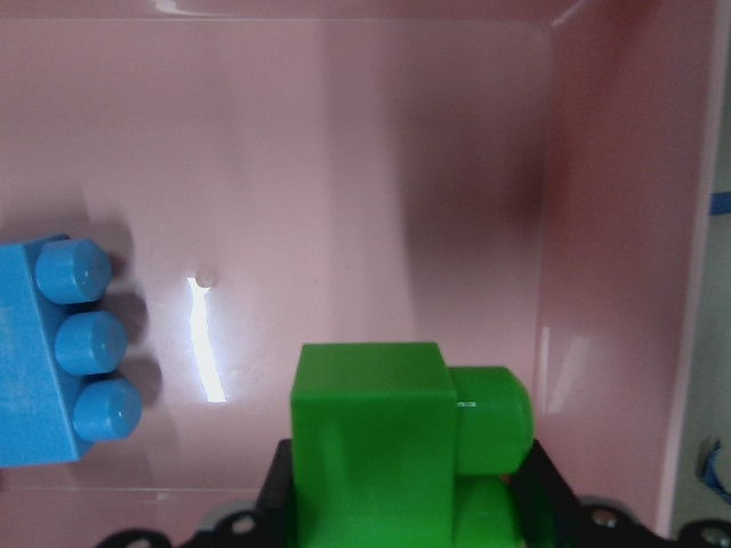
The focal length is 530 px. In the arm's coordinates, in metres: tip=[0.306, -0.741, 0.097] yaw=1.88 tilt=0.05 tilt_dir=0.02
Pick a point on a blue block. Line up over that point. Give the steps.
Blue block: at (57, 408)
Spot straight below the gripper: (408, 468)
Error right in the image ≈ -0.139 m
Error up in the image ≈ -0.001 m
Image right, in the arm's axes = (cos(yaw), sin(yaw)) = (cos(1.88), sin(1.88)) = (-0.304, 0.953)
Image up, in the arm's axes = (-sin(yaw), cos(yaw)) = (-0.953, -0.304)
Move = error right * image right + error up * image up = -0.139 * (-0.304, 0.953) + (-0.001) * (-0.953, -0.304) = (0.043, -0.132) m
Goal = tip + move = (0.306, -0.741) + (0.043, -0.132) = (0.349, -0.873) m
Distance to move = sqrt(0.043^2 + (-0.132)^2) = 0.139 m
Lined up before moving (within 0.02 m)? 0.139 >= 0.02, so no
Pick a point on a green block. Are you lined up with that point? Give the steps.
Green block: at (374, 405)
Spot straight below the gripper: (408, 468)
Error right in the image ≈ -0.009 m
Error up in the image ≈ 0.034 m
Image right, in the arm's axes = (cos(yaw), sin(yaw)) = (cos(1.88), sin(1.88)) = (-0.304, 0.953)
Image up, in the arm's axes = (-sin(yaw), cos(yaw)) = (-0.953, -0.304)
Move = error right * image right + error up * image up = -0.009 * (-0.304, 0.953) + 0.034 * (-0.953, -0.304) = (-0.030, -0.019) m
Goal = tip + move = (0.306, -0.741) + (-0.030, -0.019) = (0.276, -0.760) m
Distance to move = sqrt((-0.030)^2 + (-0.019)^2) = 0.036 m
Lined up (within 0.02 m)? 0.036 >= 0.02, so no
